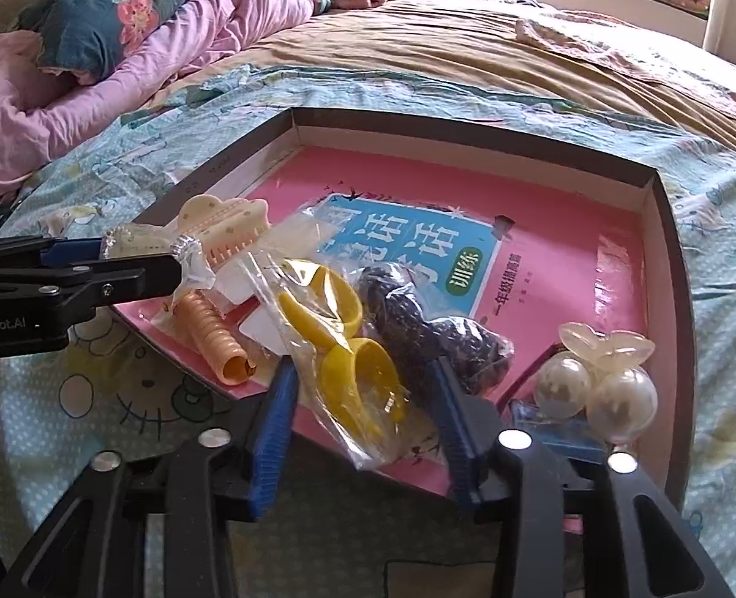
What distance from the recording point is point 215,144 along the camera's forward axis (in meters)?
0.36

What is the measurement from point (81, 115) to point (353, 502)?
0.69m

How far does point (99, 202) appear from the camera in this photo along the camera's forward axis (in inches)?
12.37

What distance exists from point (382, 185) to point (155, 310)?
0.562 ft

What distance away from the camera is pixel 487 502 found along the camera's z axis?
6.4 cm

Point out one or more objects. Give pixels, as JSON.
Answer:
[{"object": "yellow-ring bag", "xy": [349, 355]}]

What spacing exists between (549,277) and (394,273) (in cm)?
8.9

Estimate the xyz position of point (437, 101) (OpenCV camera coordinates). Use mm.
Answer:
(79, -221, 376)

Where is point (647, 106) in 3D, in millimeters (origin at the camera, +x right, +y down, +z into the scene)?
(377, -249, 348)

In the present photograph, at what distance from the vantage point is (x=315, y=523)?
0.12m

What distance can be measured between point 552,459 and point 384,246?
0.16 metres

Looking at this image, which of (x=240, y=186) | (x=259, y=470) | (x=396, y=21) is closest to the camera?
(x=259, y=470)

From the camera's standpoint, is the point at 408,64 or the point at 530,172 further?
the point at 408,64

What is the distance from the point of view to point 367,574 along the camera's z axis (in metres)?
0.11

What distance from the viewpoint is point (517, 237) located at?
20.6cm

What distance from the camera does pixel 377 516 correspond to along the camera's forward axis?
12.3 cm

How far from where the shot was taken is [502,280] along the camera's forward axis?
0.607 feet

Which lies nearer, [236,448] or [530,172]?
[236,448]
